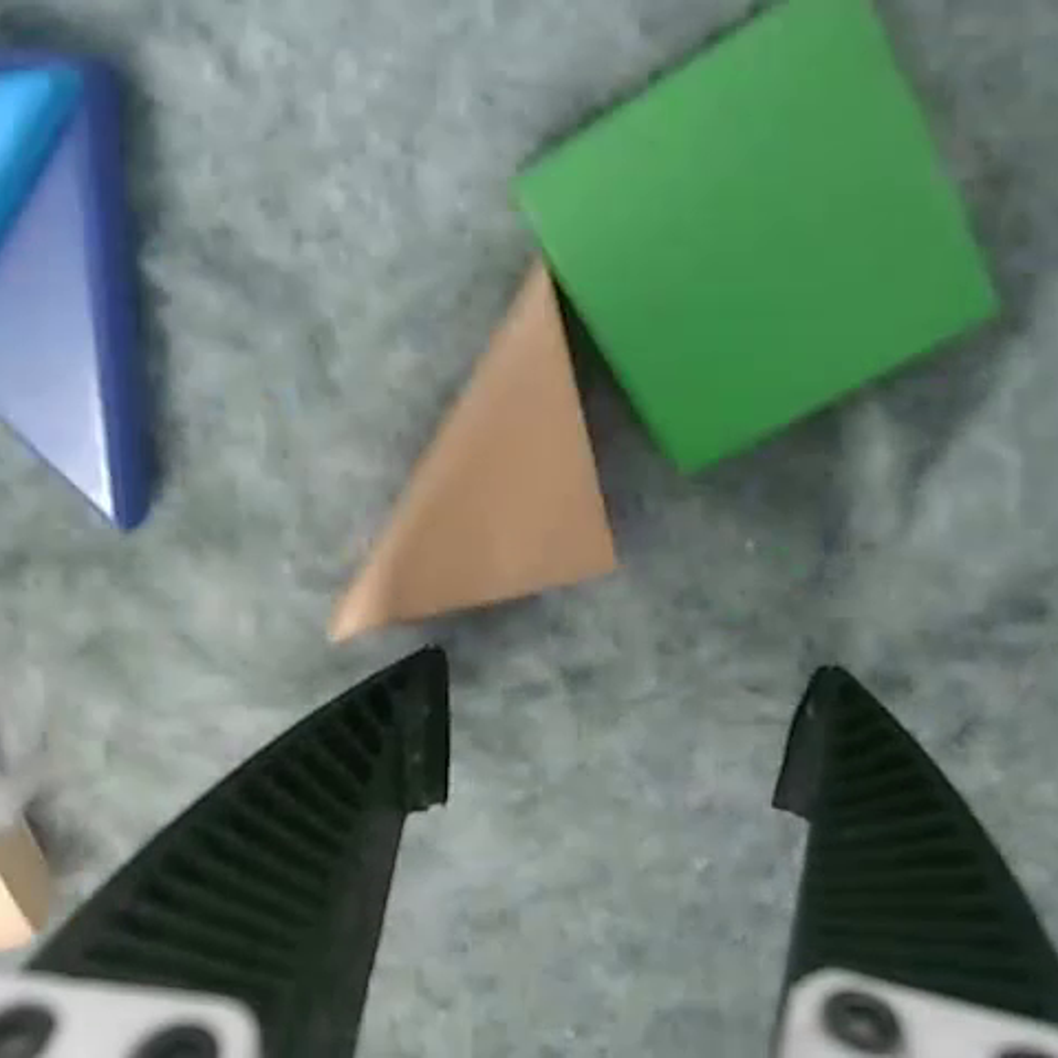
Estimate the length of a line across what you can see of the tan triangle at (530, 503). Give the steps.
Real span ≈ 2.4 cm
Opposite edges: (431, 446), (612, 551)
Span in pixels = √((612 - 431)² + (551 - 446)²) = 209 px
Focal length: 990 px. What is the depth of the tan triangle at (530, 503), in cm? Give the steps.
Distance = focal length · real span / span in pixels = 990 · 2.4 / 209 = 11.4 cm
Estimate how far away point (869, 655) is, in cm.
12.4
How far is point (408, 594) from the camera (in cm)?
11.6
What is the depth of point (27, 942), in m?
0.147
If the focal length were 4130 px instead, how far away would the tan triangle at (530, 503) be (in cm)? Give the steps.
Distance = focal length · real span / span in pixels = 4130 · 2.4 / 209 = 47.4 cm
